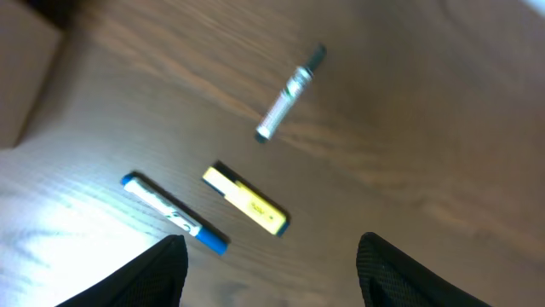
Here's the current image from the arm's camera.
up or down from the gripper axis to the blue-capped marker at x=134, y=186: down
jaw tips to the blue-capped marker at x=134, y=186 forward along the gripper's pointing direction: 0.18 meters
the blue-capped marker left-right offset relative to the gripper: 0.15 meters to the left
